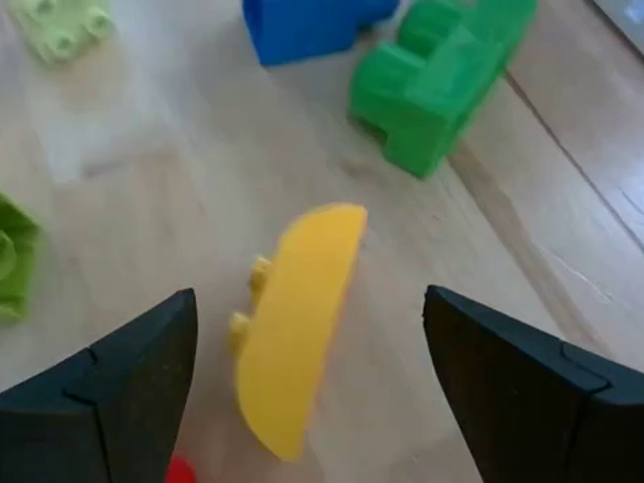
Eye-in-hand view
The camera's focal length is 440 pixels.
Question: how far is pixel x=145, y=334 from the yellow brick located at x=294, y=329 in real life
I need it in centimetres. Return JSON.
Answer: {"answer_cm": 3.7}

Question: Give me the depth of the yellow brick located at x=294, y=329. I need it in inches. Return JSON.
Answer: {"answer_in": 4.1}

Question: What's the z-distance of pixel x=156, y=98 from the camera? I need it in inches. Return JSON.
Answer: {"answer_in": 6.2}

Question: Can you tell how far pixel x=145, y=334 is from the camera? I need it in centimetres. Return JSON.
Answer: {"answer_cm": 7.7}

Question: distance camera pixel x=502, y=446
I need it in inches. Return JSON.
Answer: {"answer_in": 3.2}

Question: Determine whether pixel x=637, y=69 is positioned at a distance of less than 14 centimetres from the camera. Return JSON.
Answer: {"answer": false}

